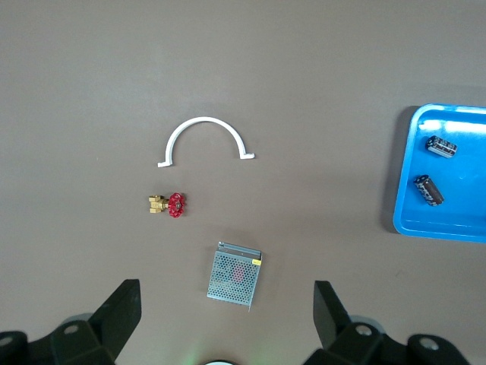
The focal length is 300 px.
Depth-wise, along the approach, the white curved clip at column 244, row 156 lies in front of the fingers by 439 mm.
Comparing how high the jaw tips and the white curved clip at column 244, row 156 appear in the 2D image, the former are lower.
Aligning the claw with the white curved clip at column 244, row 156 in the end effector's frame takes 7 mm to the right and 83 mm up.
